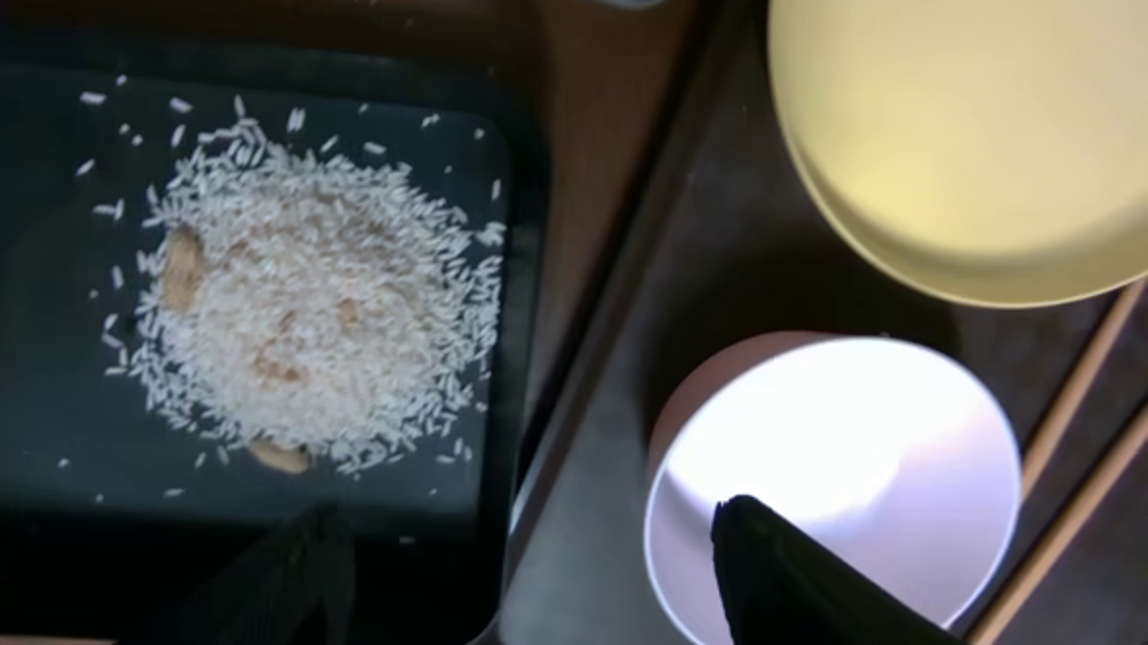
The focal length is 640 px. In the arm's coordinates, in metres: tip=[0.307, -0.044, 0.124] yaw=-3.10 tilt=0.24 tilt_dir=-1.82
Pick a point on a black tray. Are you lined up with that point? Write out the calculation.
Black tray: pixel (32, 560)
Where the gripper would land: (499, 320)
Offset right in the picture ~ -0.173 m
Offset up in the picture ~ -0.091 m
Picture right, in the arm's axes = (cos(yaw), sin(yaw)) = (cos(-3.10), sin(-3.10)) = (-0.999, -0.042)
Picture up, in the arm's axes = (-sin(yaw), cos(yaw)) = (0.042, -0.999)
Move = offset right * picture right + offset up * picture up = -0.173 * (-0.999, -0.042) + (-0.091) * (0.042, -0.999) = (0.169, 0.098) m
Goal = tip + move = (0.307, -0.044) + (0.169, 0.098) = (0.476, 0.054) m
Length of the move = sqrt(0.169**2 + 0.098**2) = 0.195 m
Lined up (within 0.02 m)? 0.195 >= 0.02, so no
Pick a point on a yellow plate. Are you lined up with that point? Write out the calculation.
Yellow plate: pixel (959, 61)
Where the gripper would land: (499, 320)
Offset right in the picture ~ 0.153 m
Offset up in the picture ~ 0.089 m
Picture right, in the arm's axes = (cos(yaw), sin(yaw)) = (cos(-3.10), sin(-3.10)) = (-0.999, -0.042)
Picture up, in the arm's axes = (-sin(yaw), cos(yaw)) = (0.042, -0.999)
Move = offset right * picture right + offset up * picture up = 0.153 * (-0.999, -0.042) + 0.089 * (0.042, -0.999) = (-0.149, -0.095) m
Goal = tip + move = (0.307, -0.044) + (-0.149, -0.095) = (0.158, -0.139) m
Length of the move = sqrt((-0.149)**2 + (-0.095)**2) = 0.177 m
Lined up (within 0.02 m)? 0.177 >= 0.02, so no
